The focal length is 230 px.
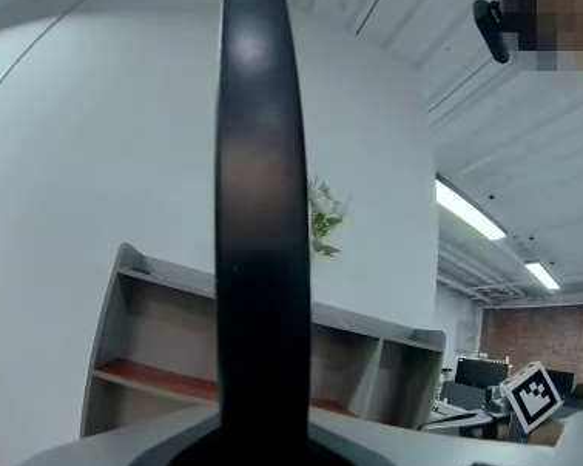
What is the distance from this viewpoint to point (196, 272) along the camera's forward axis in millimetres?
545

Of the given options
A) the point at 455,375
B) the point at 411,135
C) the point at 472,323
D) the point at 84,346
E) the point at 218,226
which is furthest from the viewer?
the point at 472,323

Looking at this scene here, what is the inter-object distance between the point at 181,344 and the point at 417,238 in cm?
86.8

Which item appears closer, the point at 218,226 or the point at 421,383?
the point at 218,226

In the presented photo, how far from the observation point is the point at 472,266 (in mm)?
3287

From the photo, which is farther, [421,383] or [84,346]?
[421,383]

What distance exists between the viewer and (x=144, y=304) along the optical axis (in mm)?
480

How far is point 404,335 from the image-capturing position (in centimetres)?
69.4

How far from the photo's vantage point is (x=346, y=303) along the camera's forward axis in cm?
66.2

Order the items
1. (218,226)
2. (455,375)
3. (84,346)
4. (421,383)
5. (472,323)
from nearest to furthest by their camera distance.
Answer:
(218,226), (84,346), (421,383), (455,375), (472,323)

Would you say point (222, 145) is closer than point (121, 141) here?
Yes

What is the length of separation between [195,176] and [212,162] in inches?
2.69

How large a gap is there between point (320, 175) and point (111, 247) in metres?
0.653

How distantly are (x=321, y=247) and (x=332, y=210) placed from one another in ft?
0.309

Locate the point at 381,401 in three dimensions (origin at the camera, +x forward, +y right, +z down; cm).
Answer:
(60.1, 30.7, 51.5)

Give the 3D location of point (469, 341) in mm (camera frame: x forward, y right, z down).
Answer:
(3974, 3792, 2020)

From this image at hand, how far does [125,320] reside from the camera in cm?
44.4

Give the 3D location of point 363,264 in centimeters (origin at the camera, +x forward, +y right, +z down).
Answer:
(72.4, 22.6, 9.4)

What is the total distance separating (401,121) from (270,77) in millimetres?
1218

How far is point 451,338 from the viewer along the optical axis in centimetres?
380.9

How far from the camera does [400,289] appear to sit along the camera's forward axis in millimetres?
751

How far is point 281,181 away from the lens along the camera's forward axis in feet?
0.223

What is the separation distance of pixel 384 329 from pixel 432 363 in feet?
0.599
